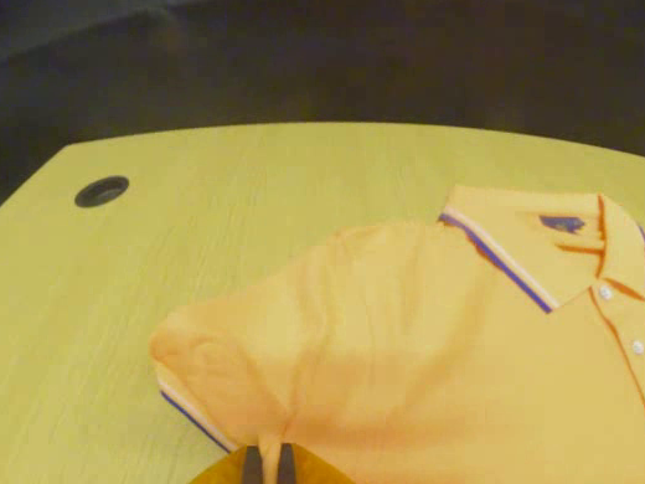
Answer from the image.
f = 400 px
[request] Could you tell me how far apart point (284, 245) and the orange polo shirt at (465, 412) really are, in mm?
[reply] roughly 176 mm
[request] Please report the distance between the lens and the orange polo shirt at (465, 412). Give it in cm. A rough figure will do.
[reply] I'd say 16 cm.
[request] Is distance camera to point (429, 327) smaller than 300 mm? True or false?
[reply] true
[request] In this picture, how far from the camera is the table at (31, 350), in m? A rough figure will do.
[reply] It's 0.21 m away.
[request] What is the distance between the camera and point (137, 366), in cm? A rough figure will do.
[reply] It's 20 cm away.
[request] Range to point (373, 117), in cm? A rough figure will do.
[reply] Close to 44 cm.
